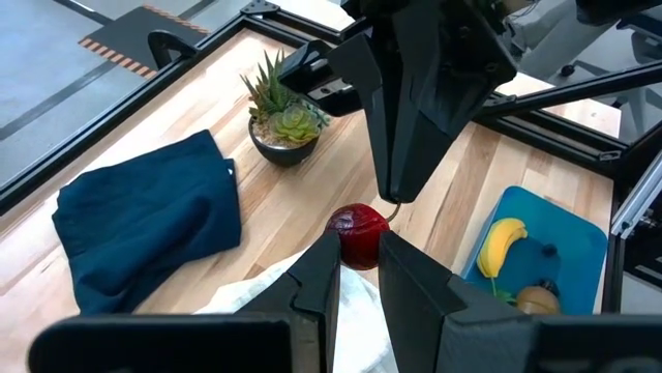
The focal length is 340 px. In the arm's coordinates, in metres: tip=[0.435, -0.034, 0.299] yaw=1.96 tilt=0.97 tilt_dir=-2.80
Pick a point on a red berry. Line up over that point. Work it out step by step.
Red berry: at (358, 233)
Going straight down, the gripper lands at: (364, 248)
Error right in the picture ≈ -0.002 m
Error up in the picture ≈ 0.002 m
Picture right, in the arm's axes = (cos(yaw), sin(yaw)) = (cos(1.96), sin(1.96)) = (-0.379, 0.925)
Picture up, in the arm's axes = (-sin(yaw), cos(yaw)) = (-0.925, -0.379)
Move = error right × picture right + error up × picture up = -0.002 × (-0.379, 0.925) + 0.002 × (-0.925, -0.379) = (-0.001, -0.003) m
New position = tip + move = (0.435, -0.034) + (-0.001, -0.003) = (0.434, -0.037) m
Distance to move = √((-0.001)² + (-0.003)²) = 0.003 m
Lined up before moving (within 0.02 m)? 0.003 < 0.02, so yes
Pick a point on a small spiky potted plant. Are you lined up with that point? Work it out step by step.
Small spiky potted plant: at (281, 114)
Going straight down, the gripper lands at: (364, 248)
Error right in the picture ≈ -0.066 m
Error up in the picture ≈ 0.302 m
Picture right, in the arm's axes = (cos(yaw), sin(yaw)) = (cos(1.96), sin(1.96)) = (-0.379, 0.925)
Picture up, in the arm's axes = (-sin(yaw), cos(yaw)) = (-0.925, -0.379)
Move = error right × picture right + error up × picture up = -0.066 × (-0.379, 0.925) + 0.302 × (-0.925, -0.379) = (-0.254, -0.176) m
New position = tip + move = (0.435, -0.034) + (-0.254, -0.176) = (0.181, -0.210) m
Distance to move = √((-0.254)² + (-0.176)²) = 0.309 m
Lined up (within 0.02 m)? 0.309 ≥ 0.02, so no
